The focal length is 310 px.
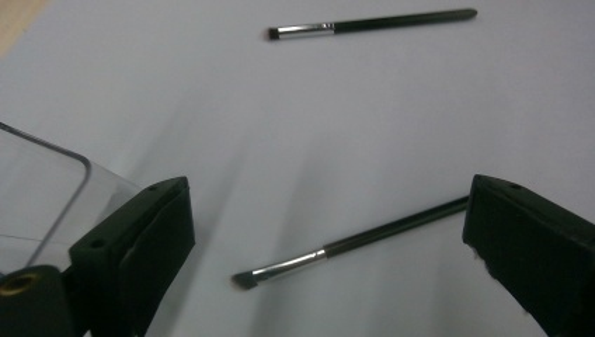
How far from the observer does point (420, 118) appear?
0.194 metres

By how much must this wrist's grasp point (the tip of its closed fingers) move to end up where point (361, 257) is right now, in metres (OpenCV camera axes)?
(0.025, 0.041, 0.054)

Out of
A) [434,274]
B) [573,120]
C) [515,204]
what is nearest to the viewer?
[515,204]

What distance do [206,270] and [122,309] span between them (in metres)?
0.113

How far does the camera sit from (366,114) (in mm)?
198

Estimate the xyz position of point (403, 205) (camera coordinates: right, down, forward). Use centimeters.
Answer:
(6.1, 2.1, 17.6)

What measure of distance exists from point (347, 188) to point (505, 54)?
5.79 inches

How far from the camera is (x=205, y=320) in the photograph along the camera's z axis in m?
0.161

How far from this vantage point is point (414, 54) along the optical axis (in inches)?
8.34

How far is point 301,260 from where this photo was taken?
0.168 meters

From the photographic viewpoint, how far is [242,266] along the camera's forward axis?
0.170m

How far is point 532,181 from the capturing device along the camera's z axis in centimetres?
17.5

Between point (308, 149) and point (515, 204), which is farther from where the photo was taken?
point (308, 149)

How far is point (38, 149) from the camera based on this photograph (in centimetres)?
20.6

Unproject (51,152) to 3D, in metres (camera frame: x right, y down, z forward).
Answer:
(-0.167, -0.011, 0.204)

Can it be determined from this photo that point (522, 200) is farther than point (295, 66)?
No

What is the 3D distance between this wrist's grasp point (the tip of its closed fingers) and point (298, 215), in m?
0.068

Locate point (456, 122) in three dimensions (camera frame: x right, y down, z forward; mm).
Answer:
(100, -29, 192)

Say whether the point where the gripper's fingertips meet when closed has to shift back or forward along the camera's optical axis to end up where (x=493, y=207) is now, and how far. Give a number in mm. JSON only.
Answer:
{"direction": "back", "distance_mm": 33}

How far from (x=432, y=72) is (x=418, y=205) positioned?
0.095 m

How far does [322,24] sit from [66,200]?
0.686 feet

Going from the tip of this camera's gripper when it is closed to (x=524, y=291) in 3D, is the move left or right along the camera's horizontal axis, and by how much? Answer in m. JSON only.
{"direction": "right", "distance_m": 0.045}

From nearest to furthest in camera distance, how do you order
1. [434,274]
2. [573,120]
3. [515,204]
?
[515,204]
[434,274]
[573,120]

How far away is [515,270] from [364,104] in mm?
143

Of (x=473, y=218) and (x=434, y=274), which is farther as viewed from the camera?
(x=434, y=274)

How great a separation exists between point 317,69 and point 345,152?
0.065m

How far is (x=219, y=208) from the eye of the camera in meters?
0.183
